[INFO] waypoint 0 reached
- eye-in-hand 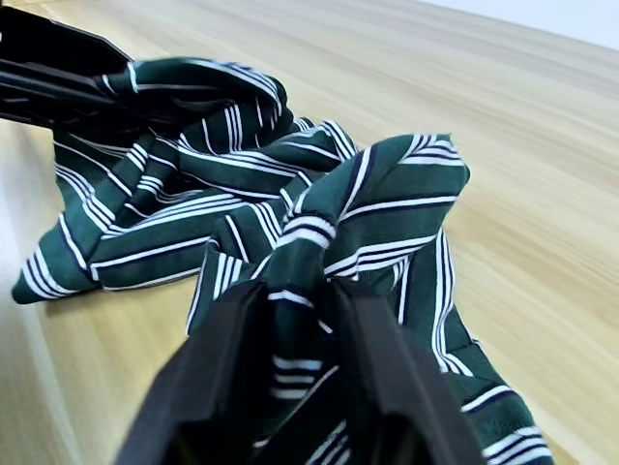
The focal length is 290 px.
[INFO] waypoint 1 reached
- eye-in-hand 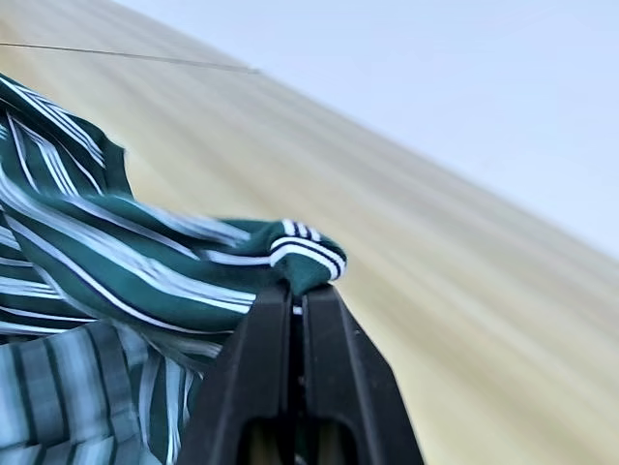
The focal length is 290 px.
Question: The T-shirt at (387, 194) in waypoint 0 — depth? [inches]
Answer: 4.6 inches

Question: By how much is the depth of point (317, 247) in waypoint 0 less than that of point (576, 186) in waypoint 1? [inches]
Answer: 16.7 inches

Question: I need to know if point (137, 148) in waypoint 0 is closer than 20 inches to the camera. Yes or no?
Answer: yes

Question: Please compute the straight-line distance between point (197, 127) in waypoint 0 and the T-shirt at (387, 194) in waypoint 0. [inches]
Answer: 5.3 inches

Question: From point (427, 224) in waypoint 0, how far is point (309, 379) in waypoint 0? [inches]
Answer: 3.2 inches

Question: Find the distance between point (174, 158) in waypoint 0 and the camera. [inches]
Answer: 7.2 inches

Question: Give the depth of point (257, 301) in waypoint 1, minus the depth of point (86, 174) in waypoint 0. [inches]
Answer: -4.3 inches

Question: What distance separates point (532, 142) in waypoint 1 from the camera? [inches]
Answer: 20.9 inches

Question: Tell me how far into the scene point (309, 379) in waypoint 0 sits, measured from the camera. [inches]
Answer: 3.7 inches

